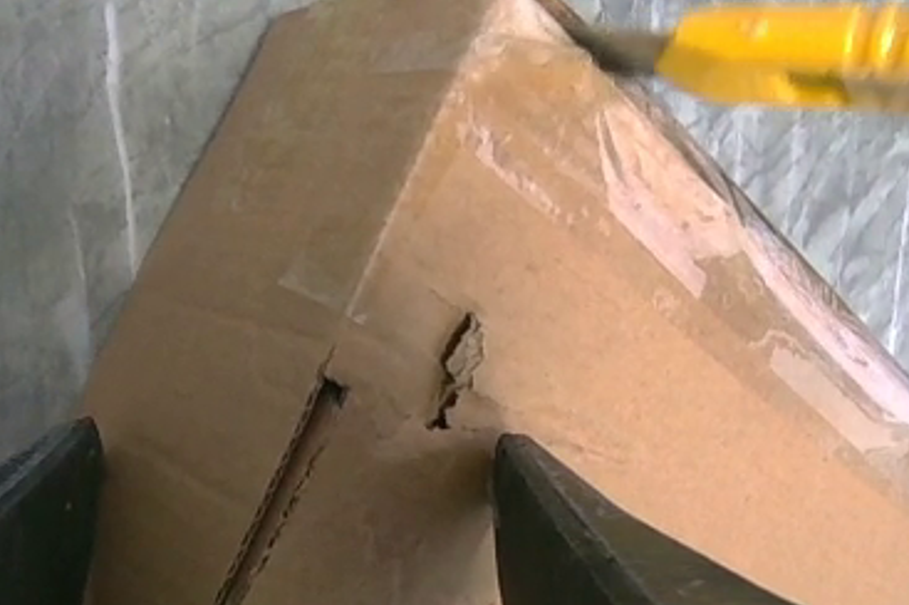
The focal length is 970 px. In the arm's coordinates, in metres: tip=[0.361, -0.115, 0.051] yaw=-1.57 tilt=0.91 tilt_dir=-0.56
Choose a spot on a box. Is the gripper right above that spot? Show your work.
Box: at (439, 241)
Spot straight below the gripper: (294, 451)
Gap right in the picture ≈ 0.009 m
Gap up in the picture ≈ 0.033 m
Picture right, in the arm's axes = (cos(yaw), sin(yaw)) = (cos(-1.57), sin(-1.57)) = (0.001, -1.000)
Picture up, in the arm's axes = (-sin(yaw), cos(yaw)) = (1.000, 0.001)
Move = gap right · picture right + gap up · picture up = 0.009 · (0.001, -1.000) + 0.033 · (1.000, 0.001) = (0.033, -0.009) m
New position = tip + move = (0.361, -0.115) + (0.033, -0.009) = (0.394, -0.124) m
Distance to move = √(0.033² + (-0.009)²) = 0.034 m
Lined up (within 0.02 m)? 0.034 ≥ 0.02, so no
